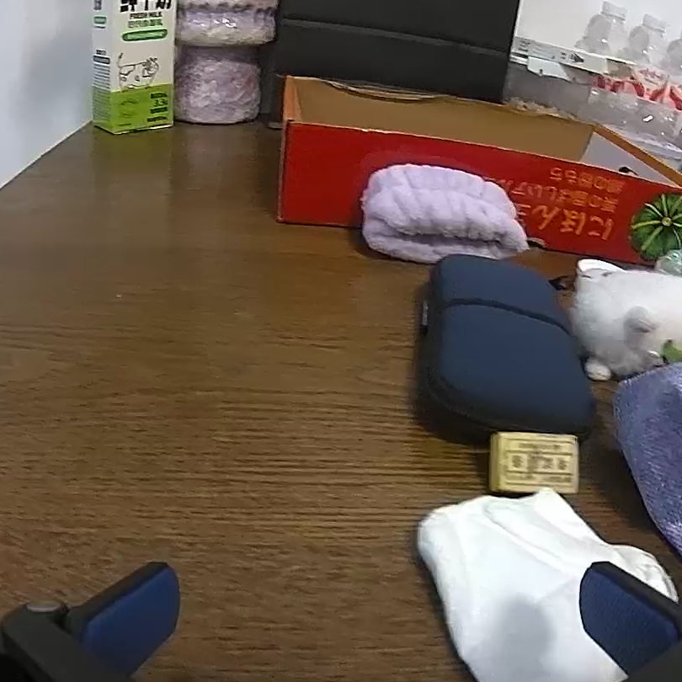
Sharing only one half of the picture, right or left, which half would mostly leave out the white cloth located at column 507, row 563?
Options: left | right
-> left
Is the small tan box located at column 525, row 460 lost if only the right half of the frame is kept?
Options: no | yes
-> no
